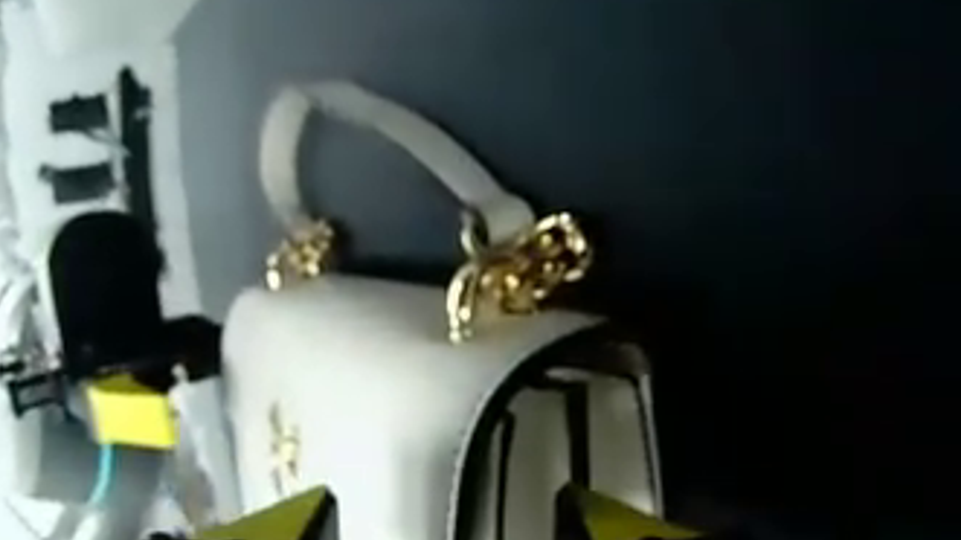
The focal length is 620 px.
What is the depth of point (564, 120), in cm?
14.3
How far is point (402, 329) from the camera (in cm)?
14.3
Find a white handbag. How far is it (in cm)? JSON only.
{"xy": [448, 410], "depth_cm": 11.0}
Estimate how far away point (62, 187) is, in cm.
168.9
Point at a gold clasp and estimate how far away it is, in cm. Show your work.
Pixel: (512, 277)
Edge pixels: (454, 277), (585, 277)
Size in pixels = 585 - 454 = 131 px
True size ~ 3.1 cm
Depth = focal length * true size / size in pixels = 620 * 3.1 / 131 = 14.7 cm
